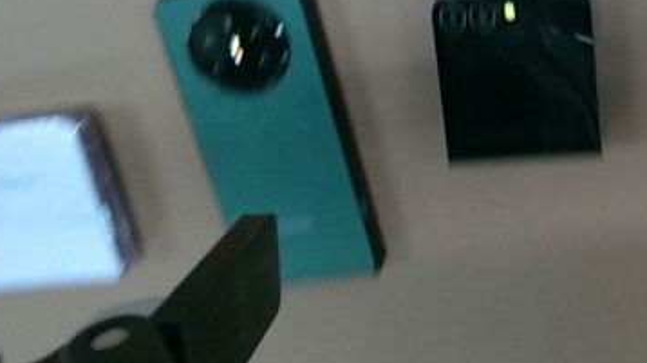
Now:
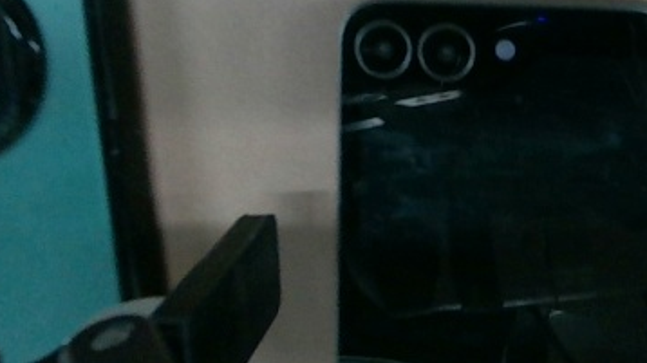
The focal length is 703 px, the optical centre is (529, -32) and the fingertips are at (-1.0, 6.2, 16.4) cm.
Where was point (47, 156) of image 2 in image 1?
[297, 84]
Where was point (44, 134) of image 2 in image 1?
[293, 74]
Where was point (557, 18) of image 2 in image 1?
out of view
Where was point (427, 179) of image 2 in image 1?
[480, 75]
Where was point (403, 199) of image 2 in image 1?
[470, 84]
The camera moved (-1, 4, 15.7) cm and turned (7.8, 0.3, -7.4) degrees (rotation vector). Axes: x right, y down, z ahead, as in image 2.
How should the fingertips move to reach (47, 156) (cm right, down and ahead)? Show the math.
Match in image 1: (297, 84)
Lens distortion: small
Corrected for the turn = (297, 84) rotated by (-7.8, -0.3, 7.4) degrees = (266, 153)
Parallax in x = 266 − 47 = 219 px
Pixels from centre = 266 − 529 = -263 px
Depth = (focal length × move right − pixels from centre × move ahead) ÷ parallax = (703 × (-1) − (-263) × 15.7) ÷ 219 = (-703 − (-4129.1)) ÷ 219 = 3426.1 ÷ 219 = 15.6 cm
Right of the camera ≈ -10.8 cm
Down from the camera ≈ 4.3 cm
From the fingertips = (right, down, depth) − fingertips = (-10.8, 4.3, 15.6) − (-1.0, 6.2, 16.4) = (-9.8, -1.9, -0.8) cm
Would the fingertips close on that exact spot? no
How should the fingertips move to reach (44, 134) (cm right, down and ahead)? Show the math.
Match in image 1: (293, 74)
Lens distortion: small
Corrected for the turn = (293, 74) rotated by (-7.8, -0.3, 7.4) degrees = (264, 142)
Parallax in x = 264 − 44 = 220 px
Pixels from centre = 264 − 529 = -265 px
Depth = (focal length × move right − pixels from centre × move ahead) ÷ parallax = (703 × (-1) − (-265) × 15.7) ÷ 220 = (-703 − (-4160.5)) ÷ 220 = 3457.5 ÷ 220 = 15.7 cm
Right of the camera ≈ -11.0 cm
Down from the camera ≈ 3.8 cm
From the fingertips = (right, down, depth) − fingertips = (-11.0, 3.8, 15.7) − (-1.0, 6.2, 16.4) = (-10.0, -2.4, -0.7) cm
Would the fingertips close on that exact spot? no
